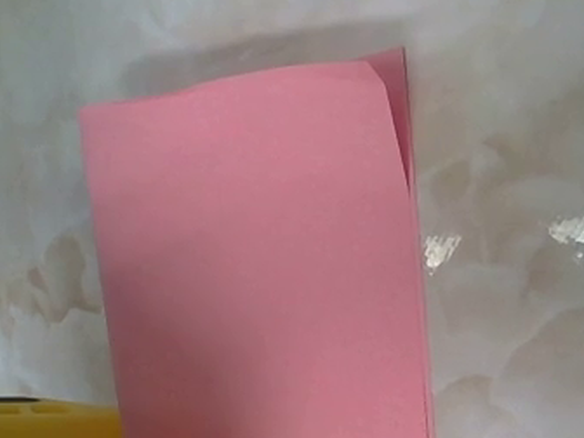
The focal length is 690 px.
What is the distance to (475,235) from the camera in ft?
0.409

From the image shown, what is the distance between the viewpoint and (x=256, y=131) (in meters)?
0.158

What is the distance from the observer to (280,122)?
6.07 inches

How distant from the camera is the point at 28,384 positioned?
0.257m

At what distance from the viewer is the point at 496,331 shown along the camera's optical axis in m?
0.122

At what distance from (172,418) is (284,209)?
61 millimetres

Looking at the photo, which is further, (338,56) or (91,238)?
(91,238)

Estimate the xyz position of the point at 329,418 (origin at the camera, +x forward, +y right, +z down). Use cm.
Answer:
(15.1, 0.8, 4.5)

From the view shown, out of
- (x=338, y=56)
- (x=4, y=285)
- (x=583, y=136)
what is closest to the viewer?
(x=583, y=136)

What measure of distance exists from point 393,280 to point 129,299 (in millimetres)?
75

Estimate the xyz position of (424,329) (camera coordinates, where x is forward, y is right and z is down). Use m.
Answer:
(0.133, 0.026, 0.022)

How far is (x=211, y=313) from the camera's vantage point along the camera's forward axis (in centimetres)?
16.7

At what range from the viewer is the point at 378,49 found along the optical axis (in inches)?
5.42

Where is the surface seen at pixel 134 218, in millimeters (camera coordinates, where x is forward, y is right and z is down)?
(177, -39, 0)

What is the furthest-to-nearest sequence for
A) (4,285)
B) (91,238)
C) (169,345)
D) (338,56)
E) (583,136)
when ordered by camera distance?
(4,285) → (91,238) → (169,345) → (338,56) → (583,136)

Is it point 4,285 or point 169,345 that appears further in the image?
point 4,285

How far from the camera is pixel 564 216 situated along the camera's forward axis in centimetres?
11.2

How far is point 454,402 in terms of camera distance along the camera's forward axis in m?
0.129

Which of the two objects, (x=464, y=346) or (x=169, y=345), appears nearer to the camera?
(x=464, y=346)

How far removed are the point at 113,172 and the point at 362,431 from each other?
9.0 centimetres
